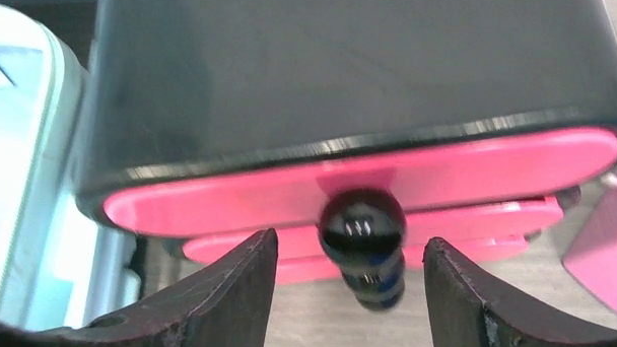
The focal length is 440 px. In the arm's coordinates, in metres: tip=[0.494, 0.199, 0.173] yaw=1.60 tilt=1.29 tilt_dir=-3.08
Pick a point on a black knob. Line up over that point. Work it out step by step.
Black knob: at (360, 224)
Spot straight below the gripper: (347, 246)
Offset right in the image ~ 0.006 m
Offset up in the image ~ 0.004 m
Image right, in the arm's axes = (cos(yaw), sin(yaw)) = (cos(1.60), sin(1.60)) = (-0.029, 1.000)
Image up, in the arm's axes = (-sin(yaw), cos(yaw)) = (-1.000, -0.029)
Move = offset right * image right + offset up * image up = 0.006 * (-0.029, 1.000) + 0.004 * (-1.000, -0.029) = (-0.004, 0.006) m
Goal = tip + move = (0.494, 0.199) + (-0.004, 0.006) = (0.490, 0.205) m
Length of the move = sqrt((-0.004)**2 + 0.006**2) = 0.007 m
Lined up before the move (within 0.02 m)? 0.007 < 0.02, so yes
